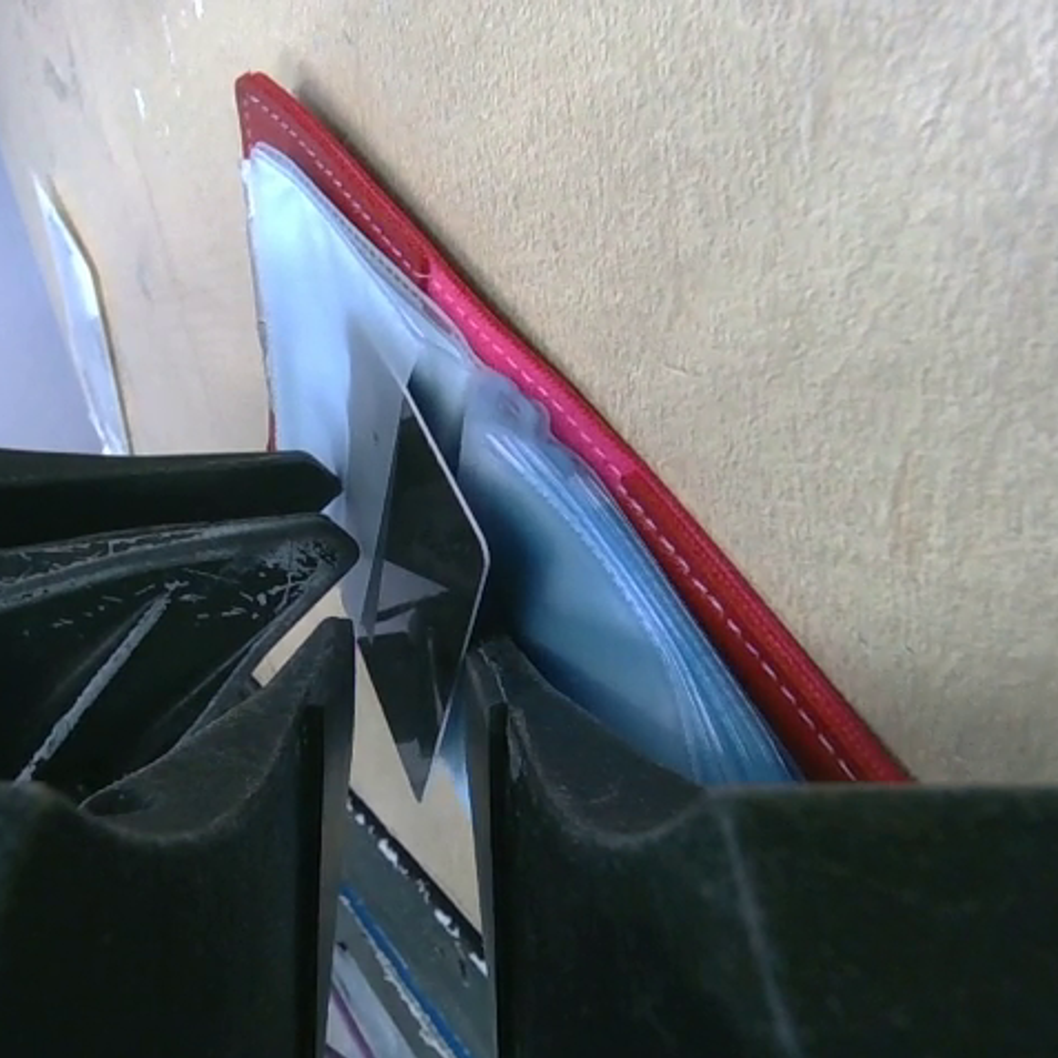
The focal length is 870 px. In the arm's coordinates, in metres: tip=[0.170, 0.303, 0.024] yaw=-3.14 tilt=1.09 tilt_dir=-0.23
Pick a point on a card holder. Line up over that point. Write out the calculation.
Card holder: pixel (823, 733)
Going straight down, the gripper lands at: (429, 629)
Offset right in the picture ≈ 0.064 m
Offset up in the picture ≈ 0.036 m (measured parallel to the ground, though from here the point appears below the landing spot)
Picture right, in the arm's axes = (cos(yaw), sin(yaw)) = (cos(-3.14), sin(-3.14)) = (-1.000, -0.002)
Picture up, in the arm's axes = (-sin(yaw), cos(yaw)) = (0.002, -1.000)
Move = offset right * picture right + offset up * picture up = 0.064 * (-1.000, -0.002) + 0.036 * (0.002, -1.000) = (-0.064, -0.036) m
Goal = tip + move = (0.170, 0.303) + (-0.064, -0.036) = (0.106, 0.267) m
Distance to move = sqrt((-0.064)^2 + (-0.036)^2) = 0.073 m
Already lined up (within 0.02 m)? 0.073 >= 0.02, so no
